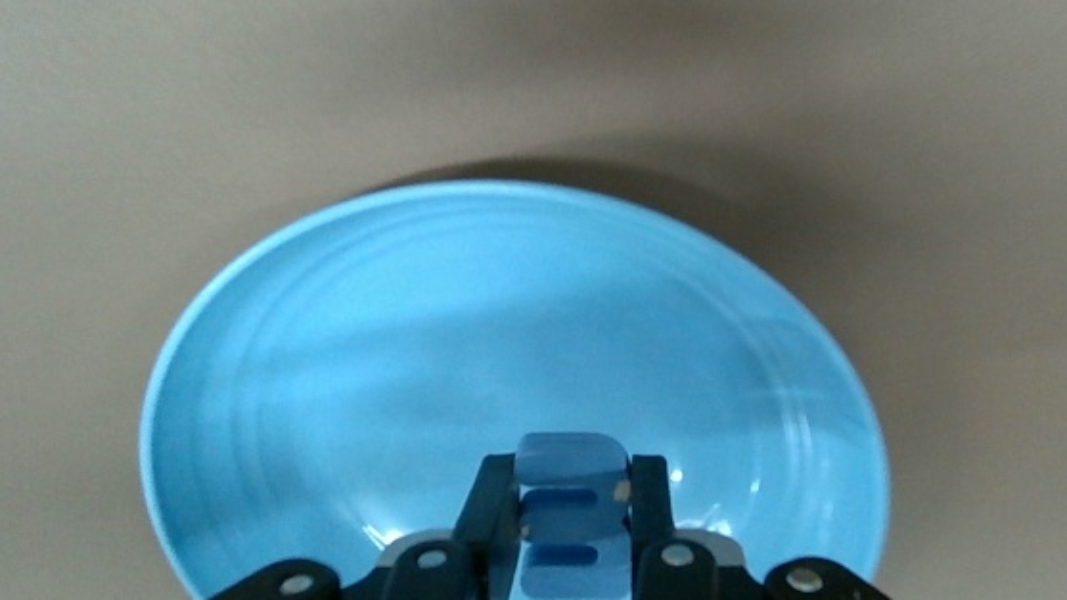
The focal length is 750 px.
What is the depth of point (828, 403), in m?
0.187
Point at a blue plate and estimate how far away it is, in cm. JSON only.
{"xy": [410, 328], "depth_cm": 19.7}
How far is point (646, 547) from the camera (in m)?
0.122
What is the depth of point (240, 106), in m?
0.181
